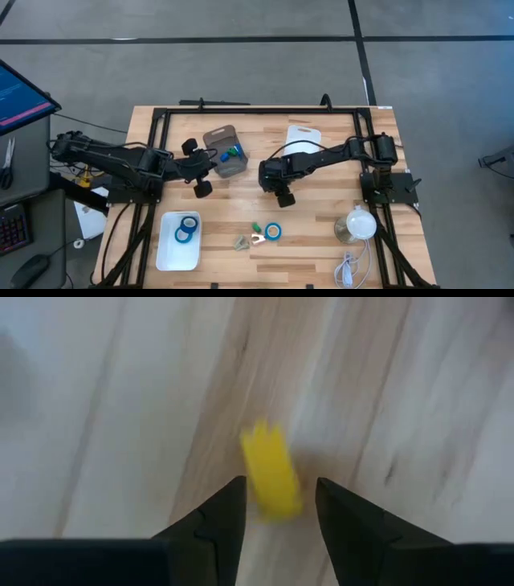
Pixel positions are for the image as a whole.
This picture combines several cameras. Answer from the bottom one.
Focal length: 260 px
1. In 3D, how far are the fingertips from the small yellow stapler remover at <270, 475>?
0.3in.
